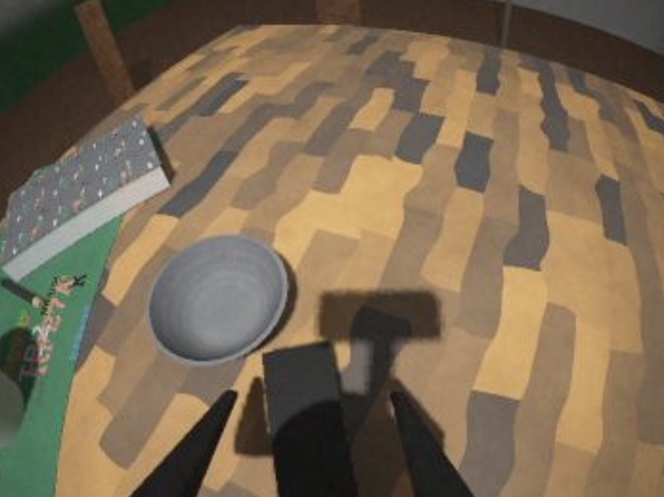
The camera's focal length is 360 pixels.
**Which object lies further away from the lens, the spot at pixel (429, 102) or the pen near (37, 301)?**
spot at pixel (429, 102)

**I want to know how far the block near (307, 427) is from the spot at pixel (532, 302). Give it in cm. No need to be exact. Just the number.**
17

**Is the distance from the camera to the bowl near (217, 299) smaller than the distance from the camera to the book near (79, 197)? Return a boolean.**
true

**When you look at this picture and think about how far things are from the camera, which would you say is nearer, the spot at pixel (421, 123) or the spot at pixel (555, 264)?**
spot at pixel (555, 264)

**How distant is the pen near (37, 301) from the book near (79, 197) (cm)? No need to be exact. Just the number.**
11

**Which object lies further away from the lens, the block near (307, 427) or the spot at pixel (73, 218)?**
spot at pixel (73, 218)

